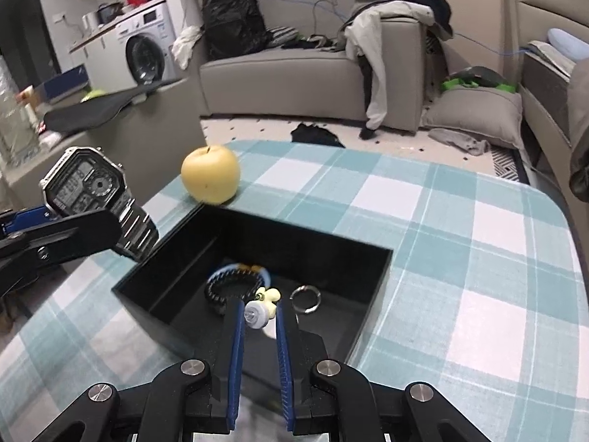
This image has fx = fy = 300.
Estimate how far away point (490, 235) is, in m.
0.26
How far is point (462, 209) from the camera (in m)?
0.30
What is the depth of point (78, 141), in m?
0.37
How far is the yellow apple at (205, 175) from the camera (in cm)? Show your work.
Actual size ≈ 7.4 cm
Opposite edges: (180, 175), (240, 175)
Apparent size = 240 - 180 = 60 px
Distance = focal length · actual size / apparent size = 300 · 7.4 / 60 = 37.0 cm
